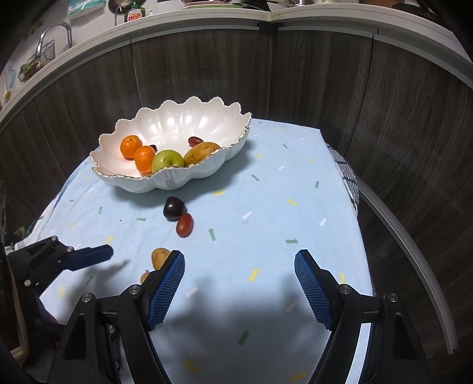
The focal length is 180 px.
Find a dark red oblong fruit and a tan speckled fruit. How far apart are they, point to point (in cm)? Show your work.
Dark red oblong fruit: pixel (184, 226), depth: about 19.7 cm
Tan speckled fruit: pixel (206, 148), depth: about 22.2 cm
Gap across the image: about 9.7 cm
Depth gap = 22.2 - 19.7 = 2.5 cm
Total distance = sqrt(gap across the image^2 + depth gap^2) = sqrt(9.7^2 + 2.5^2) = 10.0 cm
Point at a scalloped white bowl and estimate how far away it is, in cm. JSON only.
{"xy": [166, 127], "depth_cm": 35.4}
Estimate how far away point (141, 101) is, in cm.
43.3
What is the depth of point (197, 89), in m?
0.477
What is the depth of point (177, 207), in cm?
20.8
